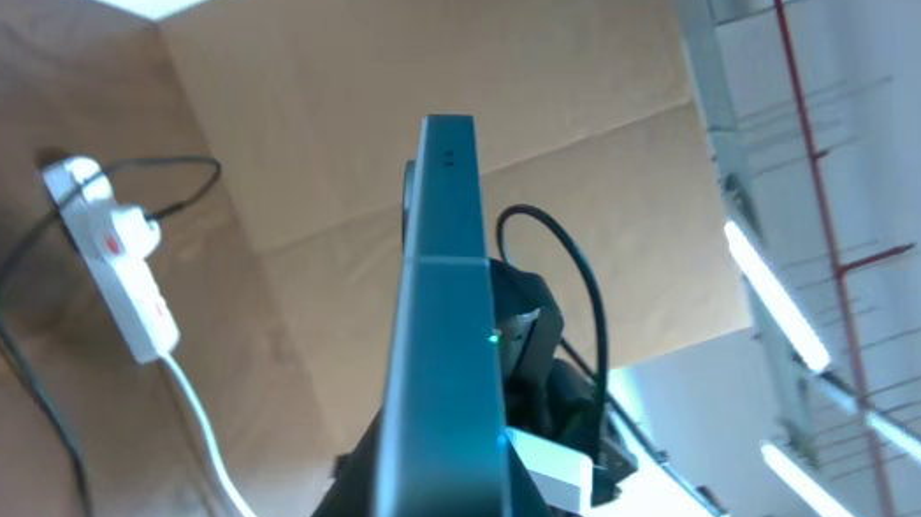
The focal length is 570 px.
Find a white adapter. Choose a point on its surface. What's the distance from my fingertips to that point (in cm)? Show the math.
Where the fingertips would meet: pixel (424, 439), depth ≈ 9.5 cm
White adapter: pixel (115, 233), depth ≈ 51.6 cm
Ahead = object depth - fingertip depth = 51.6 - 9.5 = 42.1 cm
Right of the fingertips ≈ -28.5 cm
Down from the fingertips ≈ -3.7 cm
Distance = √(ahead² + right² + down²) = √(42.1² + (-28.5)² + (-3.7)²) = 51.0 cm
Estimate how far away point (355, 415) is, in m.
1.053
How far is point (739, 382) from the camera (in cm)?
368.5
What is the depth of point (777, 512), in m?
3.922
